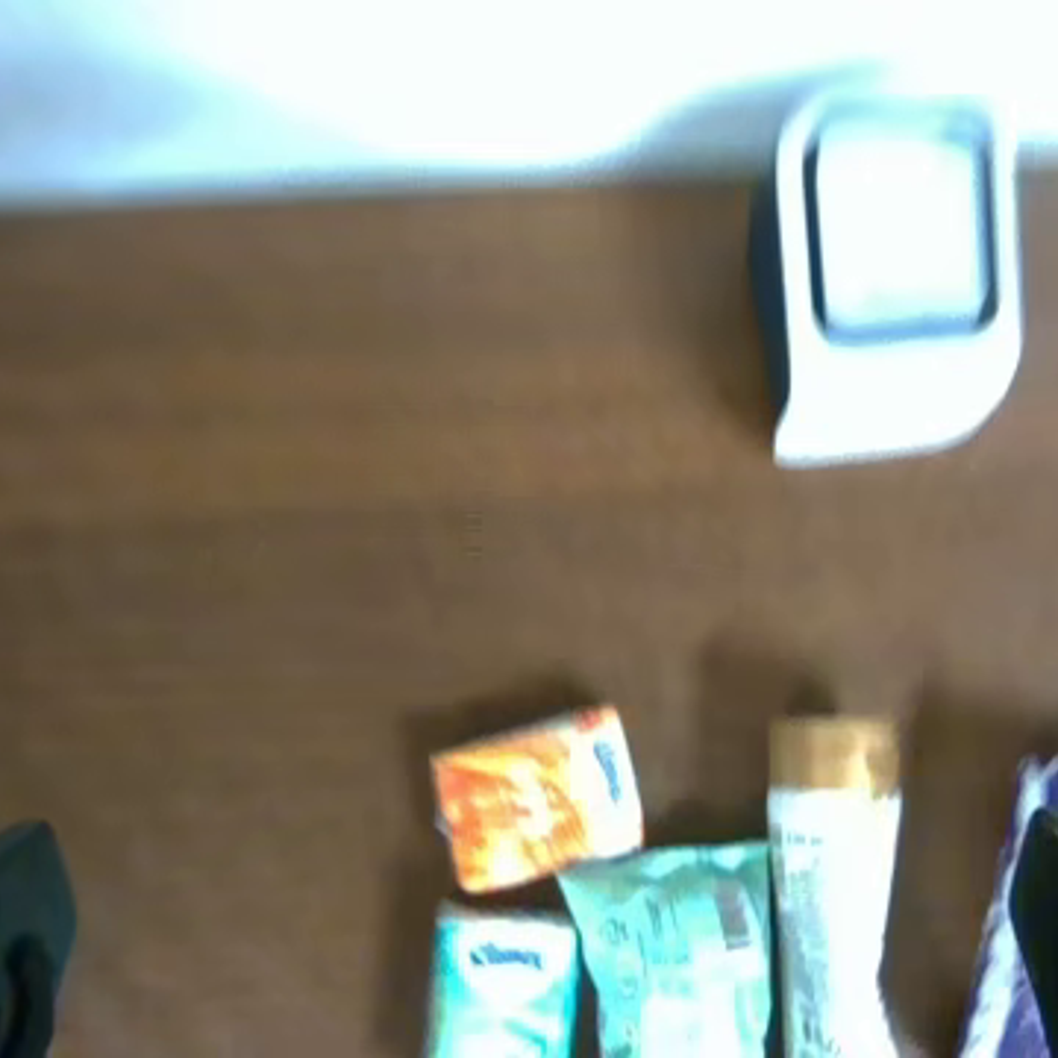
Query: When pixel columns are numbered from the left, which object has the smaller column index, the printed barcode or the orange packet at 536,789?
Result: the orange packet
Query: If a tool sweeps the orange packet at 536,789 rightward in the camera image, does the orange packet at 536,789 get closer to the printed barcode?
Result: yes
